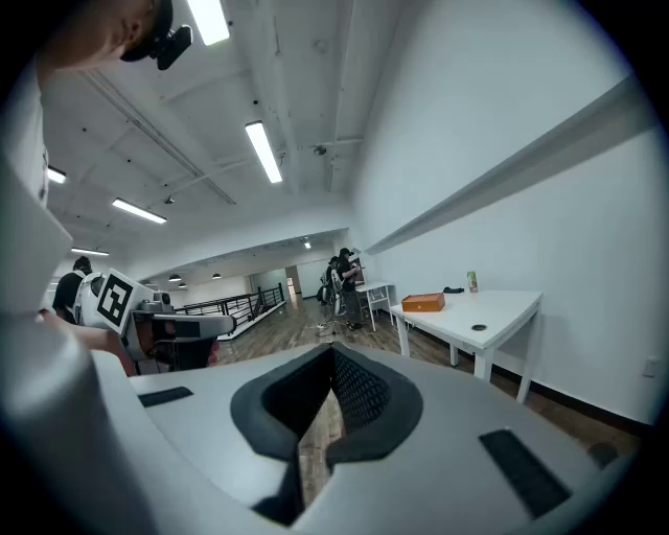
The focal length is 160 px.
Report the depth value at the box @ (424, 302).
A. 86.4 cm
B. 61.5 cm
A
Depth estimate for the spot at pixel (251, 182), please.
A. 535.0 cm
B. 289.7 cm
B
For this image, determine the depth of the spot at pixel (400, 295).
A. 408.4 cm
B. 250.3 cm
B
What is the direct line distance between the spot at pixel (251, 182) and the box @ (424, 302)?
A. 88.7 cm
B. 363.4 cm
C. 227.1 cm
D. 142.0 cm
B
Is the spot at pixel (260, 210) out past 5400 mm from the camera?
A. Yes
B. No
B
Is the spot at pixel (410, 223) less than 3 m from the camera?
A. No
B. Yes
B
